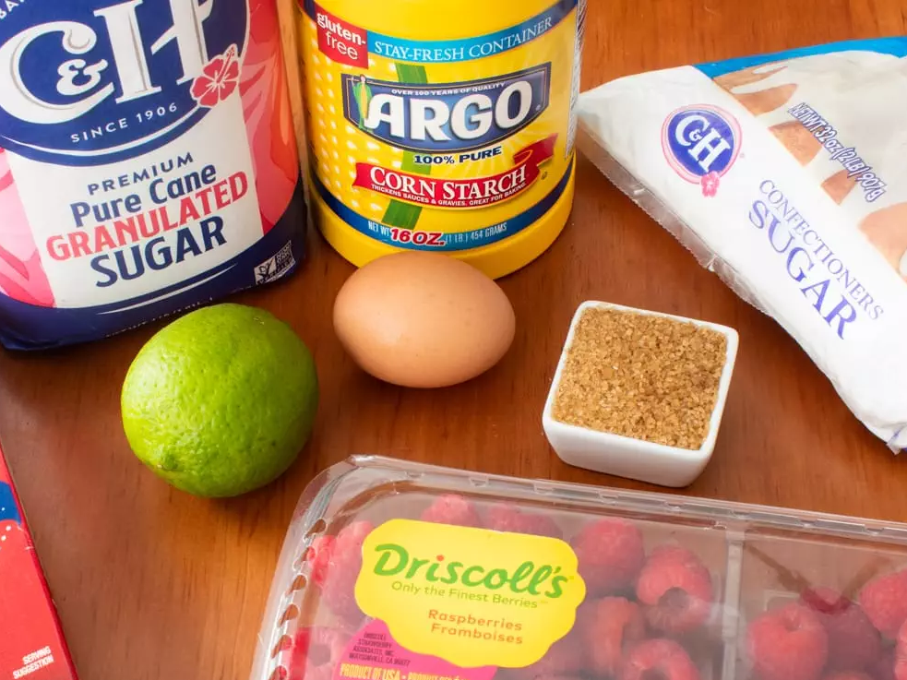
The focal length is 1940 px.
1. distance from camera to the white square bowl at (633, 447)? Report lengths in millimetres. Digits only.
589
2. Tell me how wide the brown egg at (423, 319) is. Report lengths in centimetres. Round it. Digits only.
4
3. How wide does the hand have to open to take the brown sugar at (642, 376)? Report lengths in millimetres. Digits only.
48
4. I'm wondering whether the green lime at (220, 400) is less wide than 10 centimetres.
Yes
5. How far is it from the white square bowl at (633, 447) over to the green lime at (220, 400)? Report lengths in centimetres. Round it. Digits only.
13
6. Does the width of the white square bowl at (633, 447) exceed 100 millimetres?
No
